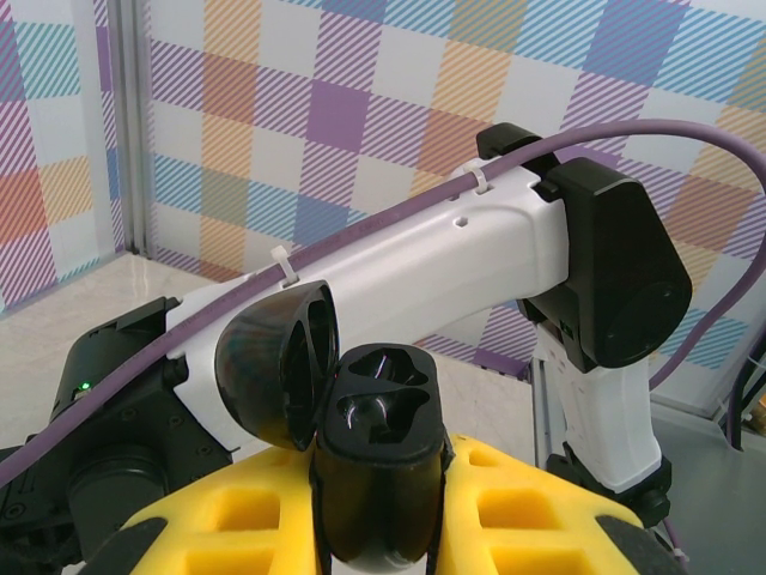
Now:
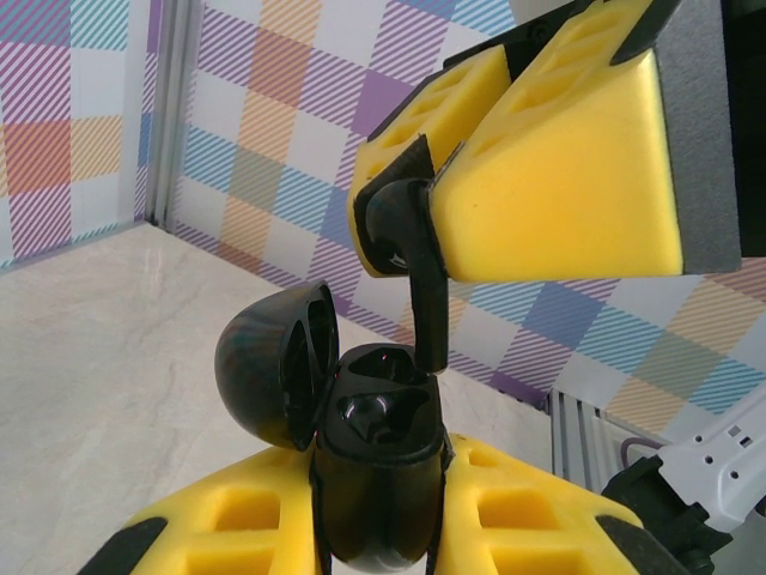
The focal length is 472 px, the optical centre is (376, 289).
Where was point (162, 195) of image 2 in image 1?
[138, 224]
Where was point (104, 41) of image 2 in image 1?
[58, 88]
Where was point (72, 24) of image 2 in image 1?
[24, 78]
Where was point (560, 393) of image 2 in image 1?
[540, 361]
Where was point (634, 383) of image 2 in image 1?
hidden
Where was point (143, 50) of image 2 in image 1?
[97, 90]
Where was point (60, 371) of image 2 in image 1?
hidden
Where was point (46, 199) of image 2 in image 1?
[26, 246]
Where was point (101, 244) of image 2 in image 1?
[86, 281]
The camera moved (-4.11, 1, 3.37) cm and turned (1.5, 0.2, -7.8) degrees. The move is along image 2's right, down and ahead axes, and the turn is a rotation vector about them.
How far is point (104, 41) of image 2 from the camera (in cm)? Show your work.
Same point in image 1: (58, 88)
Lens distortion: small
Without the rotation = (58, 88) rotated by (-1.5, -0.2, 7.8) degrees = (89, 61)
Shift in y = 61 − 41 = 20 px
Pixels from centre = 61 − 289 = -228 px
Depth = (focal length × move down − pixels from centre × move ahead) ÷ shift = (472 × 1 − (-228) × 3.37) ÷ 20 = (472 − (-768.36)) ÷ 20 = 1240.36 ÷ 20 = 62.0 cm
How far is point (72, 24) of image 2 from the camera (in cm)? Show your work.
Same point in image 1: (24, 78)
Lens distortion: small
Without the rotation = (24, 78) rotated by (-1.5, -0.2, 7.8) degrees = (57, 47)
Shift in y = 47 − 24 = 23 px
Pixels from centre = 47 − 289 = -242 px
Depth = (focal length × move down − pixels from centre × move ahead) ÷ shift = (472 × 1 − (-242) × 3.37) ÷ 23 = (472 − (-815.54)) ÷ 23 = 1287.54 ÷ 23 = 56.0 cm
